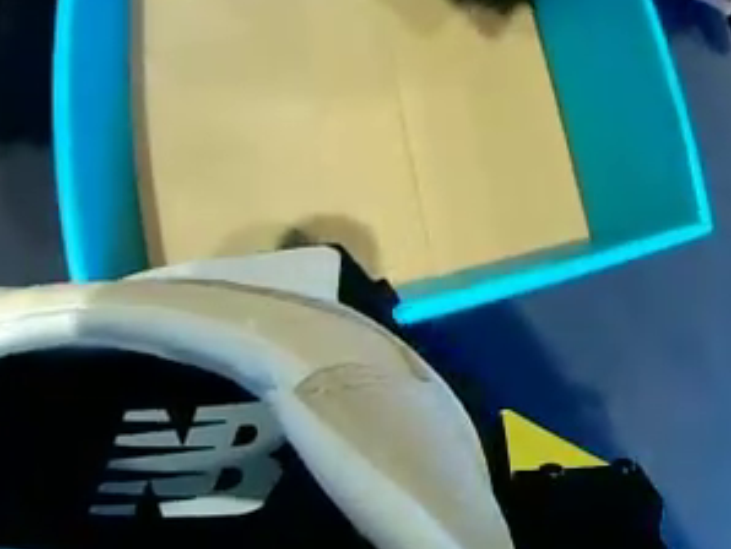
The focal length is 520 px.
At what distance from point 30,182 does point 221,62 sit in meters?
0.178

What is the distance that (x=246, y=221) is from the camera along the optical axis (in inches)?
14.34

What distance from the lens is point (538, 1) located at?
0.401m

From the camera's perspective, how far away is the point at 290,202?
1.215 feet

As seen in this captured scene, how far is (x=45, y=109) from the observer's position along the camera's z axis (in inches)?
13.28

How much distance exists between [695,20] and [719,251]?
0.932 ft

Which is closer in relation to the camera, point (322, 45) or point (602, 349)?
point (322, 45)

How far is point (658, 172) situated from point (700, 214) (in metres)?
0.048

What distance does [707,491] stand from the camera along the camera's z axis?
17.72 inches

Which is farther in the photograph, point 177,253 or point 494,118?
point 494,118

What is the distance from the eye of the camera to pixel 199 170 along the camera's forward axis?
1.173 feet

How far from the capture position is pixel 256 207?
0.365 m

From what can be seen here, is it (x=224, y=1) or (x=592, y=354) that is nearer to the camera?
(x=224, y=1)

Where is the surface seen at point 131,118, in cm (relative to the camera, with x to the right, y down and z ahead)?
(-17.9, -10.9, 34.6)

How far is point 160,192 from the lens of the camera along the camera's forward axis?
1.153 ft

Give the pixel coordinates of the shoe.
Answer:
[141, 459]

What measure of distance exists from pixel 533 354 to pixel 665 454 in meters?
0.201

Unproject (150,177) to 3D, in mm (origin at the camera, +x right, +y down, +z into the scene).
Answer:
(-159, -66, 350)
